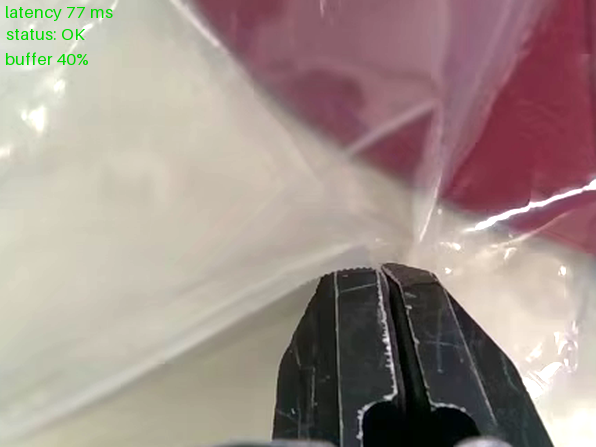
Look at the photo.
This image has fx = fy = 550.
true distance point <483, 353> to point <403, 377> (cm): 1
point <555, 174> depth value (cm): 11
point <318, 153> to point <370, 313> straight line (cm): 4
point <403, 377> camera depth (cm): 7
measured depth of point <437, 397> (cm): 6
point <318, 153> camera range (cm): 10
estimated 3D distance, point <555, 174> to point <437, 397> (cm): 7
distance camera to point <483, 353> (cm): 7
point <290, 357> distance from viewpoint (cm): 7
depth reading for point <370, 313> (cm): 7
